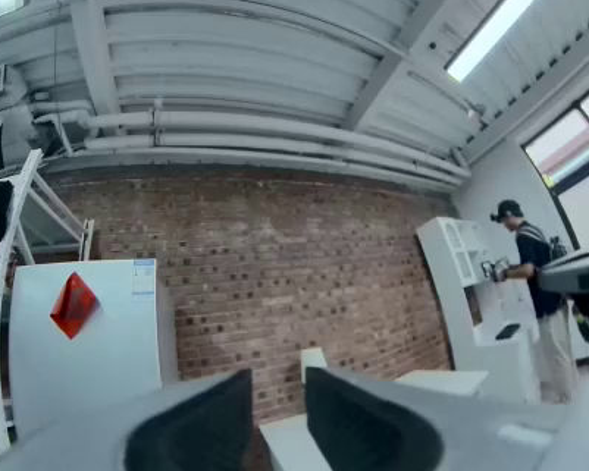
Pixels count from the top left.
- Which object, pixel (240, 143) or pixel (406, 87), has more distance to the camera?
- pixel (406, 87)
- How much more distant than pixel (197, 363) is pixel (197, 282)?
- 19cm
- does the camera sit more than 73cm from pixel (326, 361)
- yes
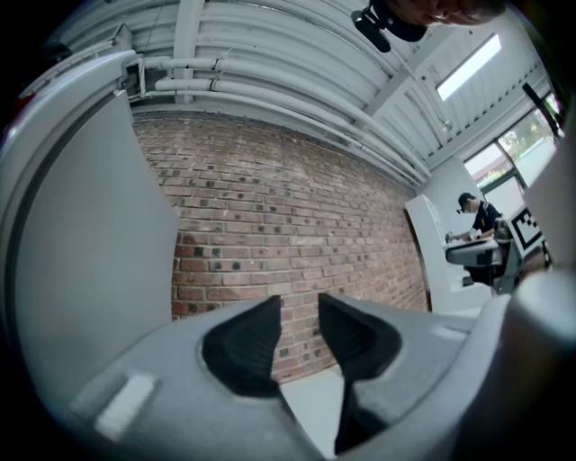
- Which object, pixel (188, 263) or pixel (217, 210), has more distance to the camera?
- pixel (217, 210)
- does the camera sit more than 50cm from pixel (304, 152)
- yes
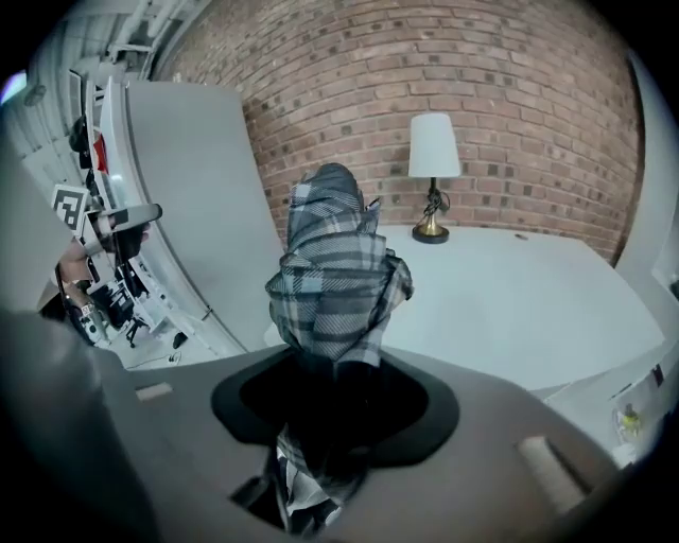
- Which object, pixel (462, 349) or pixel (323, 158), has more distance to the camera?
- pixel (323, 158)
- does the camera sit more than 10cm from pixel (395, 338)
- yes
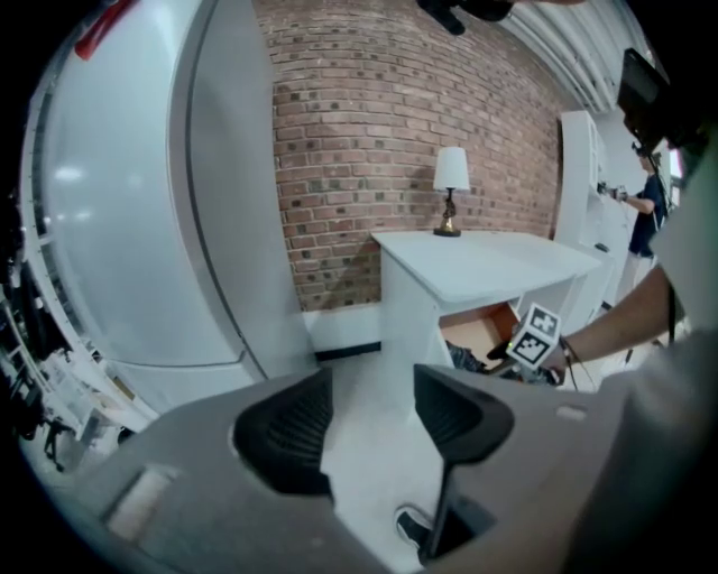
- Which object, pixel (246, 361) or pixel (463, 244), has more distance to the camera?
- pixel (463, 244)
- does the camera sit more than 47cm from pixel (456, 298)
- no
